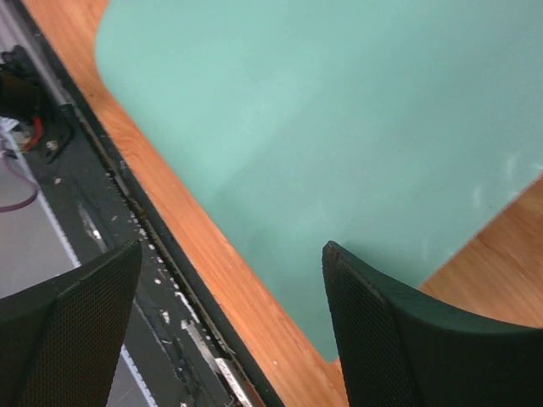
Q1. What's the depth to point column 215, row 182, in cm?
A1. approximately 19.2 centimeters

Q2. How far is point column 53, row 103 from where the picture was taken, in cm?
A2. approximately 50.5 centimeters

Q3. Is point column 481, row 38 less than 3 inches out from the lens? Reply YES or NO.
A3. NO

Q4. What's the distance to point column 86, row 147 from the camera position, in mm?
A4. approximately 488 millimeters

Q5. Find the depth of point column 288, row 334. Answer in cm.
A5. approximately 37.9 centimeters

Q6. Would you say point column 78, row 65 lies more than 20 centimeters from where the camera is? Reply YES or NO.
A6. YES

